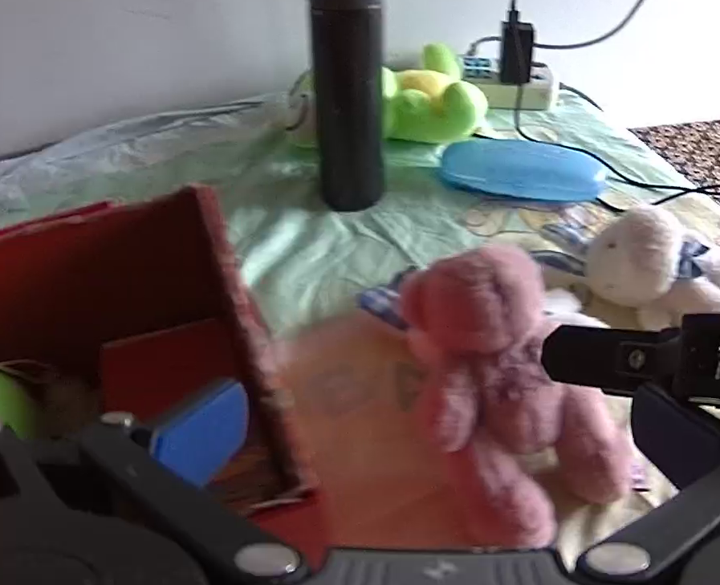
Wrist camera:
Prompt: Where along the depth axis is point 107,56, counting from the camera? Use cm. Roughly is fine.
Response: About 61 cm.

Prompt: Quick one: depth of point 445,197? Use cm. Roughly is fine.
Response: About 53 cm.

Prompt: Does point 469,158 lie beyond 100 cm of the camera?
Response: No.

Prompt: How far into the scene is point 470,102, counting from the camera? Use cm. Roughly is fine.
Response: About 54 cm.

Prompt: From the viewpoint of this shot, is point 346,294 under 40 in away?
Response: Yes.

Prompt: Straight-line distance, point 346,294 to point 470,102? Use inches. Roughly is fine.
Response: About 9 in.

